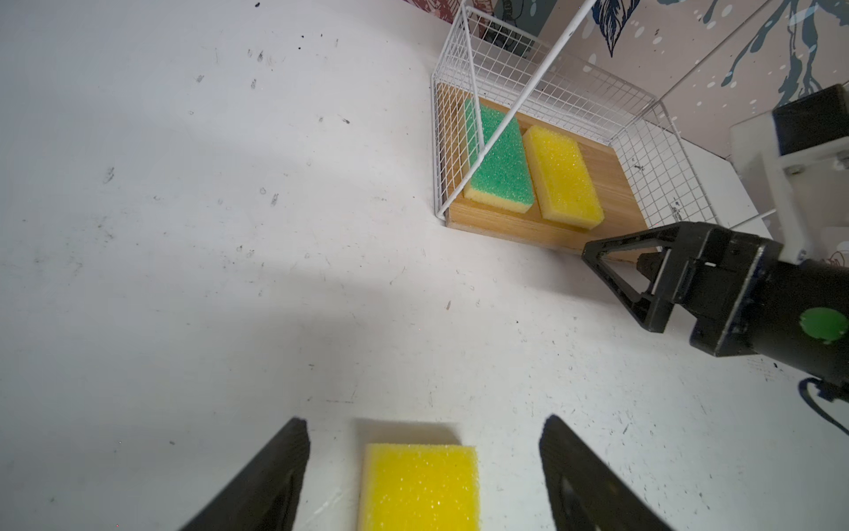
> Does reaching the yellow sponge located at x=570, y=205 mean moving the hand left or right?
right
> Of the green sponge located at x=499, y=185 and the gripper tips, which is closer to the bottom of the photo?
the gripper tips
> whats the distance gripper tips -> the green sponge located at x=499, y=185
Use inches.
9.1
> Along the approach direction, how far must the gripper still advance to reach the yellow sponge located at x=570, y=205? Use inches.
9.4
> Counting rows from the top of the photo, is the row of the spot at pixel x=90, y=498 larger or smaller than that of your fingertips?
larger
